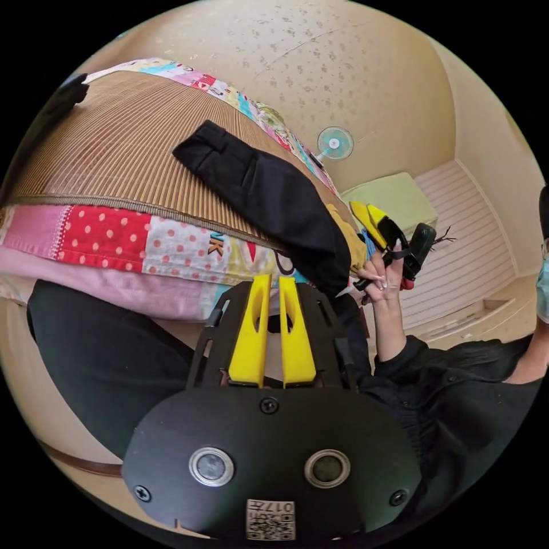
- What is the true 3D distance from pixel 192,174 to pixel 233,222? Use a full sentence.
- In the real scene, pixel 192,174 and pixel 233,222 are separated by 4.7 in, point to point.
- pixel 190,258 or pixel 315,179 nearer to camera
Use a full sentence.
- Between pixel 190,258 and pixel 315,179, the one more in the foreground is pixel 190,258.
- how far is pixel 190,258 from pixel 293,249 in real life
Use a full sentence.
- Going straight from pixel 293,249 to pixel 190,258 covers 8.4 in.
- checking depth order, pixel 233,222 or pixel 293,249 nearer the camera? Use a full sentence.
- Measured from the camera, the closer of pixel 233,222 and pixel 293,249 is pixel 233,222.
- What's the spatial distance between pixel 315,179 and pixel 198,257? Use a full sentence.
- The actual distance between pixel 315,179 and pixel 198,257 is close to 45.5 in.
- Estimate the distance from the camera to pixel 167,221. Use a full sentence.
- The distance from the camera to pixel 167,221 is 6.9 in.
- Tell me if pixel 198,257 is nearer to the camera than 15 in. Write 1 for yes and 0 for no.
- 1
